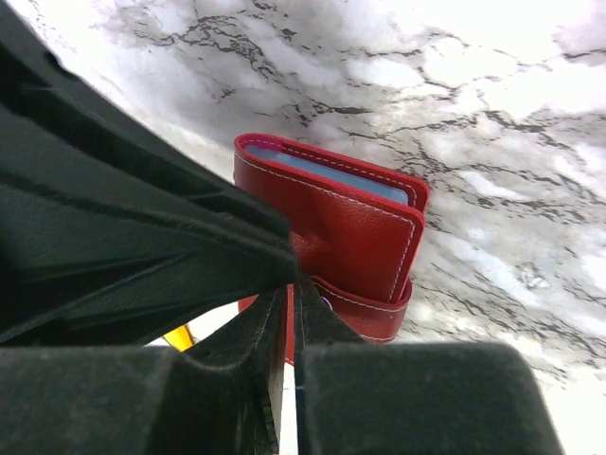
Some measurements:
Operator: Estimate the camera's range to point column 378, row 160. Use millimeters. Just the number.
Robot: 132
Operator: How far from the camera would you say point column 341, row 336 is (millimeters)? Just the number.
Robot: 82
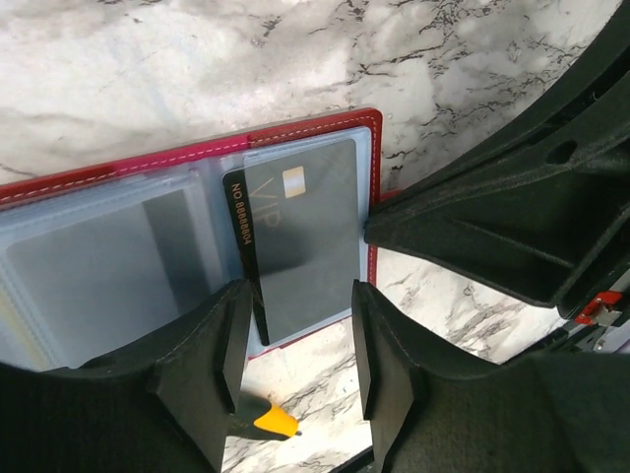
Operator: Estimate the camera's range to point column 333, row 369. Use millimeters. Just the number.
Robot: 227
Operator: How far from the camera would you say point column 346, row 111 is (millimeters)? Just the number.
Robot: 152
